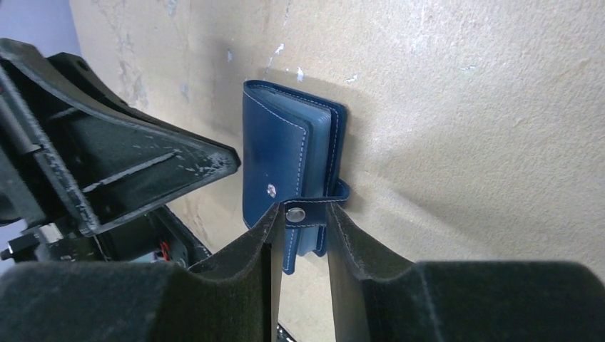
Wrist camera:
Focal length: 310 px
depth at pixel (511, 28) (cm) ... 11
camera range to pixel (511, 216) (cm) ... 12
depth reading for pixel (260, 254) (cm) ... 9
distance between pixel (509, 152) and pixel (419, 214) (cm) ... 5
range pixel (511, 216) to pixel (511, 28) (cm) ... 7
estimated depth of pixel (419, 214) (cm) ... 15
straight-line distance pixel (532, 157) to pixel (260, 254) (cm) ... 10
